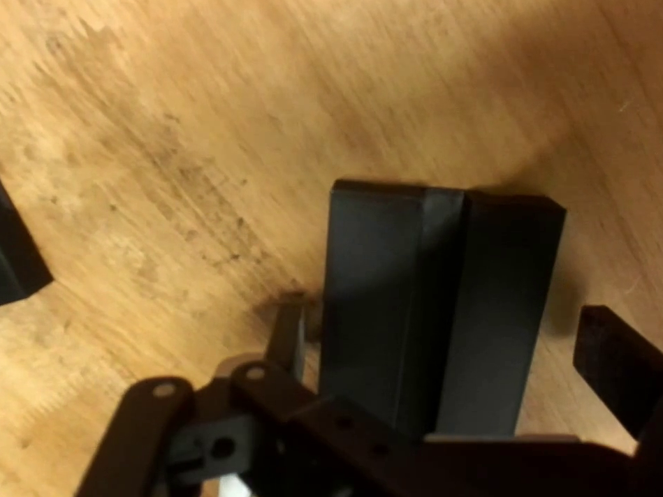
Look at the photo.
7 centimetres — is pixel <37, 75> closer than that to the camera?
No.
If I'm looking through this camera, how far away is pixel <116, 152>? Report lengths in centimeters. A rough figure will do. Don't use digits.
Sixteen centimetres.
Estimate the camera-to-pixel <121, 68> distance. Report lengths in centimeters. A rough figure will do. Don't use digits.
Fifteen centimetres.
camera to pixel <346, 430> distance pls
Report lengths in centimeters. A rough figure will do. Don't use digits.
Nine centimetres.
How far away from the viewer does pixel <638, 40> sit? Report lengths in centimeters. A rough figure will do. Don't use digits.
Thirteen centimetres.
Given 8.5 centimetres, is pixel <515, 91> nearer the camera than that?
No.
